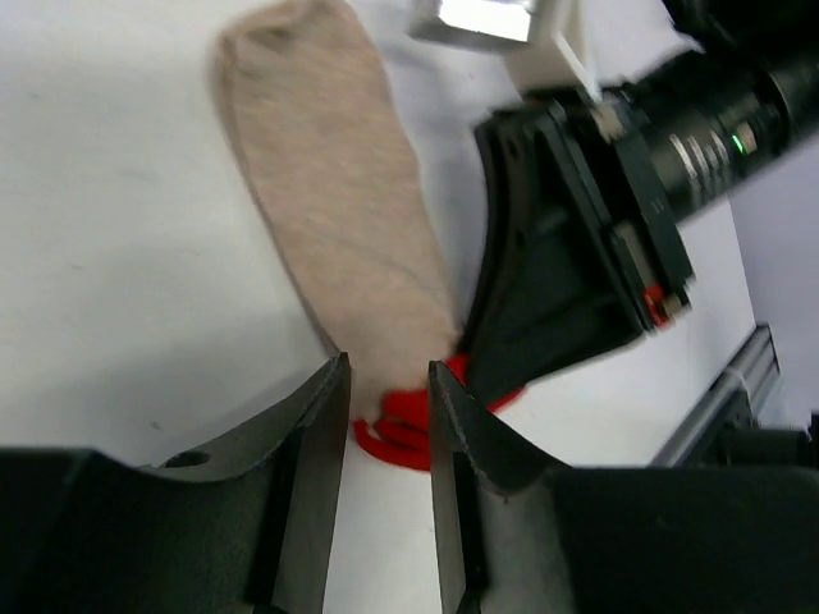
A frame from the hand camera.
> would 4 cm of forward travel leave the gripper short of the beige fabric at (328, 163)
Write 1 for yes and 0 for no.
1
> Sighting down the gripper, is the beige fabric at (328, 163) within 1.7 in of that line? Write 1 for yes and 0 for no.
1
